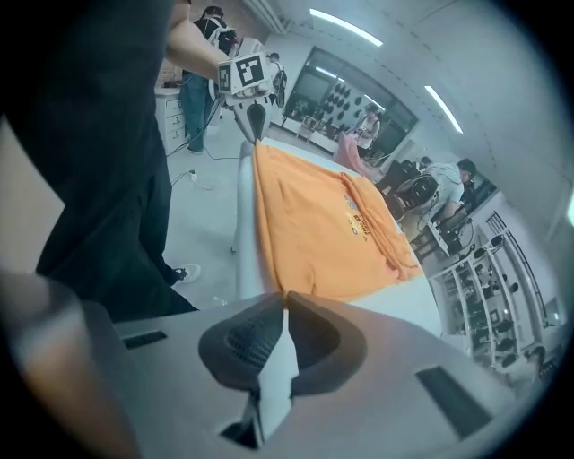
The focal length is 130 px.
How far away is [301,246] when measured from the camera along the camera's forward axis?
20.2 centimetres

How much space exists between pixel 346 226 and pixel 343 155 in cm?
171.3

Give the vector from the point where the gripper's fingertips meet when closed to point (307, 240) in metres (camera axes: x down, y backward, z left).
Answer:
(-0.032, -0.108, -0.041)

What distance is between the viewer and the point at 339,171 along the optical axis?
536mm

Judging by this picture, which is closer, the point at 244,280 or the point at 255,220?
the point at 244,280

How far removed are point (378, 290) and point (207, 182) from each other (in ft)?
4.945

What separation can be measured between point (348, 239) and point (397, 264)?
0.537ft

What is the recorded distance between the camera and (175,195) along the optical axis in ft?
3.275

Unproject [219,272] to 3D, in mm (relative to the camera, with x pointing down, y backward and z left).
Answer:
(300, -835, 448)

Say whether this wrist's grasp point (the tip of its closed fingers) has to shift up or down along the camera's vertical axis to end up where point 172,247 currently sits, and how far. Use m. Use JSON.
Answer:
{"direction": "down", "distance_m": 0.091}

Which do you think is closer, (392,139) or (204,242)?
(204,242)

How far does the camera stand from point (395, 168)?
5.389ft

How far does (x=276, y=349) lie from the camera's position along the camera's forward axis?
124 millimetres

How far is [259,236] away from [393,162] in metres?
2.462

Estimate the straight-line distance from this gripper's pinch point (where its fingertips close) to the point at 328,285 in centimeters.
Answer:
10.8

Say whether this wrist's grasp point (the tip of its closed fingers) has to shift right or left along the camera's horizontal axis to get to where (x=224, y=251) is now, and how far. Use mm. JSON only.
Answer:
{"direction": "left", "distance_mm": 438}

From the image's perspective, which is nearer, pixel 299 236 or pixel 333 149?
pixel 299 236

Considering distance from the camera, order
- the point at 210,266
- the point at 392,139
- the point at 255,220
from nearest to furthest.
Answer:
the point at 255,220, the point at 210,266, the point at 392,139

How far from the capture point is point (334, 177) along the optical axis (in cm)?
41.6

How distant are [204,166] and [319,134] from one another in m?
3.365

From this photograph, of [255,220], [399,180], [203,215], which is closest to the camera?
[255,220]

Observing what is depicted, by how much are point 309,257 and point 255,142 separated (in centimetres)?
29.0

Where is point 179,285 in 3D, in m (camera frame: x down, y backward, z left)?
(0.363, -0.680, 0.662)

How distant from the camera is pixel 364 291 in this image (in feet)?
0.679

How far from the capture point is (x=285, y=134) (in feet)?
10.682

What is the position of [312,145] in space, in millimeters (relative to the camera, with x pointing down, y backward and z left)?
(-2331, -3470, -758)

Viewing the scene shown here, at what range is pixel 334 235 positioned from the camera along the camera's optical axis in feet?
0.829
